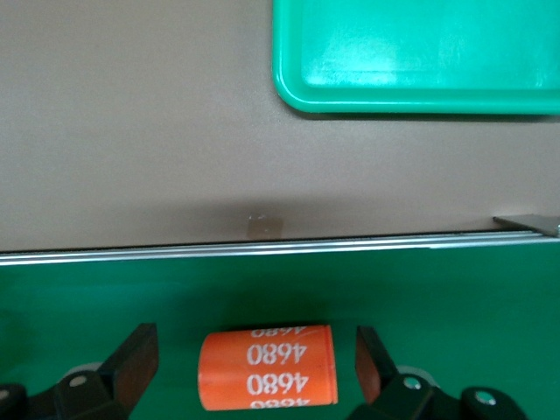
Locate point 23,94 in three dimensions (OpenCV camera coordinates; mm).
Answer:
(-219, -98, 283)

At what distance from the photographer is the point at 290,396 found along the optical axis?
19.3 cm

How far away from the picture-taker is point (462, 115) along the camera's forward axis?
26.7 cm

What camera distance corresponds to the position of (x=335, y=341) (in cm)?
22.9

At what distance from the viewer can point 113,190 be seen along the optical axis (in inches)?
11.51

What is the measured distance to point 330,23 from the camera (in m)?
0.261

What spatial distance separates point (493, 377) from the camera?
22.7cm

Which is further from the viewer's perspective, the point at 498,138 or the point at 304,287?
the point at 498,138

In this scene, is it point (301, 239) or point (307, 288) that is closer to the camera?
point (307, 288)

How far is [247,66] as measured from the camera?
0.269 m

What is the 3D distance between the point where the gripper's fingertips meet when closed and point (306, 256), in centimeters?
7.0

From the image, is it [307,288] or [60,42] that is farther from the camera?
[60,42]

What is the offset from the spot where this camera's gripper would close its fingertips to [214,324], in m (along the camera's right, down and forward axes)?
(-0.035, 0.018, 0.068)

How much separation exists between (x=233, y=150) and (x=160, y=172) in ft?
0.215

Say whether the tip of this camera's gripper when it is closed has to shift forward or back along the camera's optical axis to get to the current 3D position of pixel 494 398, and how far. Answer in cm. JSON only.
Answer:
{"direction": "back", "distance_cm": 7.0}

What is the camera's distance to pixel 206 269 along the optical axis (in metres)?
0.226

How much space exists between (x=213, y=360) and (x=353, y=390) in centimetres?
10.3

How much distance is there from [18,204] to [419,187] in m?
0.349

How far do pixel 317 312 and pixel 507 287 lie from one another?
12.4 cm

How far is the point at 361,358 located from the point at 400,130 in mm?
194

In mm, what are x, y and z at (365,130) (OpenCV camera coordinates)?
(67, -65, 273)

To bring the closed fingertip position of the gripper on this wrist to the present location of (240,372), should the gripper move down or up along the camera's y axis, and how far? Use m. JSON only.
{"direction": "down", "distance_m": 0.034}

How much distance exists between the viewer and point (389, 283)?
0.221 metres

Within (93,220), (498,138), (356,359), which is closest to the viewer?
(356,359)

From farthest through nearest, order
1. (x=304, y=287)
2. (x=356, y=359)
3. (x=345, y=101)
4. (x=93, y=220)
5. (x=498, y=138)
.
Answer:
(x=93, y=220)
(x=498, y=138)
(x=345, y=101)
(x=304, y=287)
(x=356, y=359)

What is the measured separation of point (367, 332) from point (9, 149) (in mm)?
329

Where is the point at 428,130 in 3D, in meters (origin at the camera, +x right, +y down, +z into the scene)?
(0.117, -0.065, 0.270)
